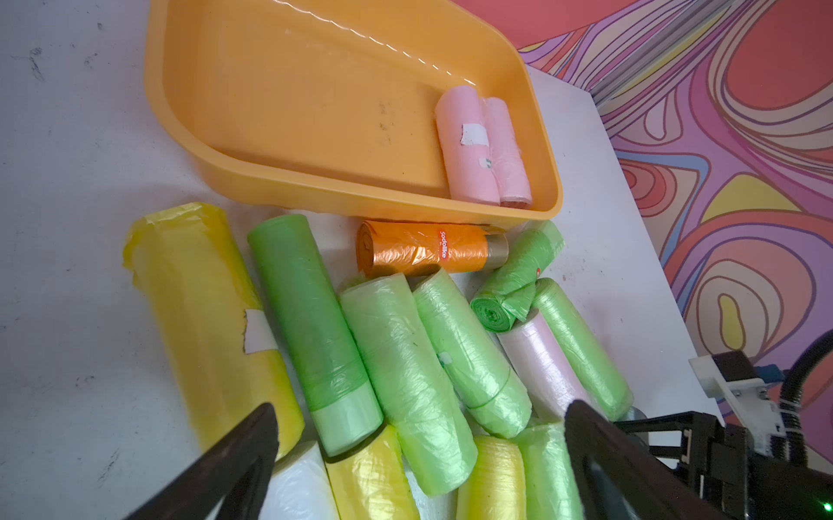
Tell me the horizontal and vertical moves to align the end effector with the white roll at (299, 493). (in centimetres)

left 6 cm; down 9 cm

How far apart sideways are the gripper tips and the yellow roll at (183, 258), and in what direction in centimetres?

left 13 cm

Tell me the sideways offset of the white label at (258, 338) relative to the end effector. (in centimetres)

left 9 cm

Under 40 cm from my fingertips to the orange roll at (406, 248)? Write 1 for yes and 0 for no.

1

What depth does the camera see the white label at (258, 338) at in centimetres?

16 cm

